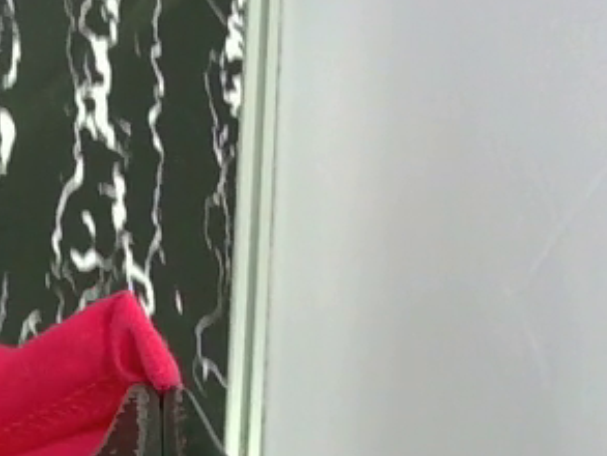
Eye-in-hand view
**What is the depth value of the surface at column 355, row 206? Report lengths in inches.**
around 20.1 inches

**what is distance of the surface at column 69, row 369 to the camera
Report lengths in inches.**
around 6.4 inches

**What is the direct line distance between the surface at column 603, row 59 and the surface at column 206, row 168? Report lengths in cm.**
around 21.9 centimetres

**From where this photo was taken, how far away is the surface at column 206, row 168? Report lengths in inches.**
around 19.5 inches

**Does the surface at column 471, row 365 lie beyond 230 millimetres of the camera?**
yes

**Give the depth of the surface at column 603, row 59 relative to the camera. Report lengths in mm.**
around 407 millimetres

